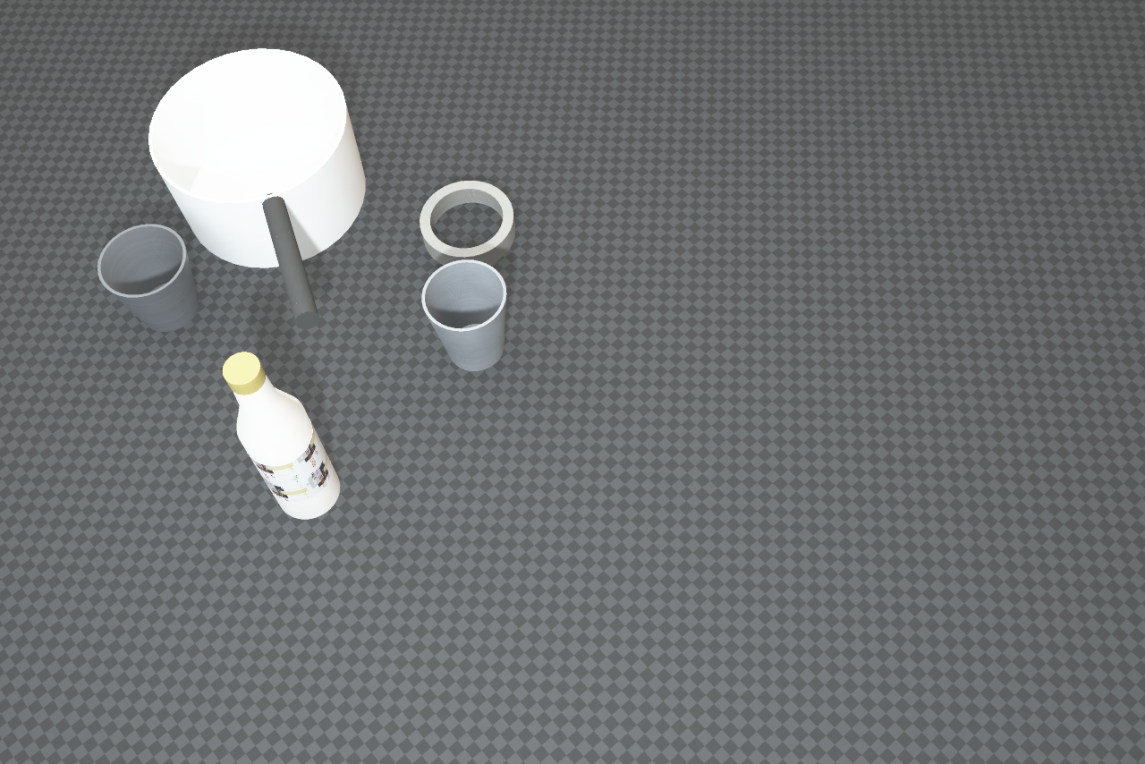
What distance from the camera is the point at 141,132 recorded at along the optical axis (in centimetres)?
146.2

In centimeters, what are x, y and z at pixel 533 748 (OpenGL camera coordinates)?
(-3.3, -31.0, -110.3)

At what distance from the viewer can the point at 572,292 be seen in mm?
1326

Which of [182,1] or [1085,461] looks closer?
[1085,461]

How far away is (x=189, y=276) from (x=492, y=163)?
1.129 feet

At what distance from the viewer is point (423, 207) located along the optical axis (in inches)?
53.52

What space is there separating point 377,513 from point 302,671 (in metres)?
0.159

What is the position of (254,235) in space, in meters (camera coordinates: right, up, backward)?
(-0.319, 0.147, -1.310)

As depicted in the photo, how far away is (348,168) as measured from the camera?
1.331m

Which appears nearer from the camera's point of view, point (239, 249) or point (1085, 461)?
point (1085, 461)

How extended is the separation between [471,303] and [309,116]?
12.75 inches

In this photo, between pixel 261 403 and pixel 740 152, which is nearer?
pixel 261 403

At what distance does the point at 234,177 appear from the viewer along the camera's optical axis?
1.418 metres

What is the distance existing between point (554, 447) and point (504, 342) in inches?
4.83

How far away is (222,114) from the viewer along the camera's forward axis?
55.58 inches

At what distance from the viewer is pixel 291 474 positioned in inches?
44.74

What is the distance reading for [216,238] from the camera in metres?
1.329

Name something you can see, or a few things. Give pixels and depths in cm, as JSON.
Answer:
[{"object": "pot", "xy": [257, 152], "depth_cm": 143.4}, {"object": "bottle", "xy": [281, 441], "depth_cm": 109.3}]
